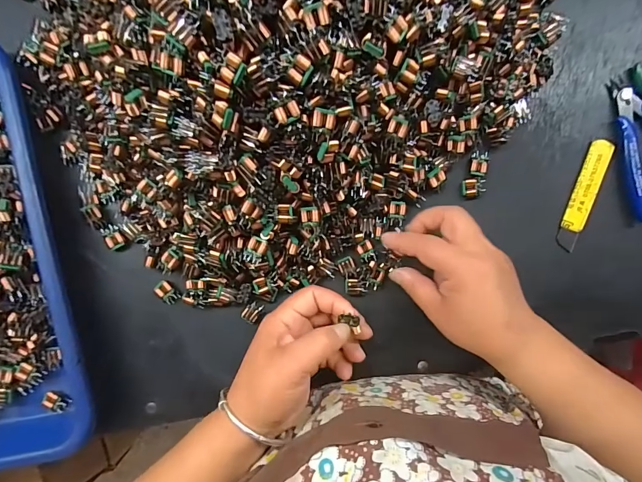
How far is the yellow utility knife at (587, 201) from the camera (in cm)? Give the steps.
Edge pixels: (605, 139), (563, 249)
Real size across the view ≈ 10.5 cm
Size in pixels = √((605 − 563)² + (249 − 139)²) = 118 px
Focal length ≈ 370 px
Depth = focal length × real size ÷ size in pixels = 370 × 10.5 ÷ 118 = 32.9 cm
